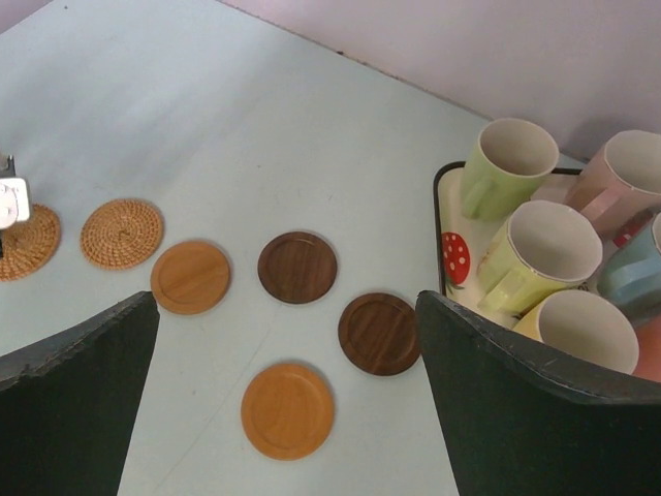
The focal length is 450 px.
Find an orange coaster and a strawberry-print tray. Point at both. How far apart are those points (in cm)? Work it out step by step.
Orange coaster: pixel (287, 407), depth ≈ 43.4 cm
Strawberry-print tray: pixel (464, 235), depth ≈ 52.5 cm
Difference across the image ≈ 27.1 cm
Depth difference = 52.5 − 43.4 = 9.1 cm
Distance = √(difference across the image² + depth difference²) = √(27.1² + 9.1²) = 28.6 cm
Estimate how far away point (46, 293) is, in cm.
50.3
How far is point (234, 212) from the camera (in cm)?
55.0
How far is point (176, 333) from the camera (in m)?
0.477
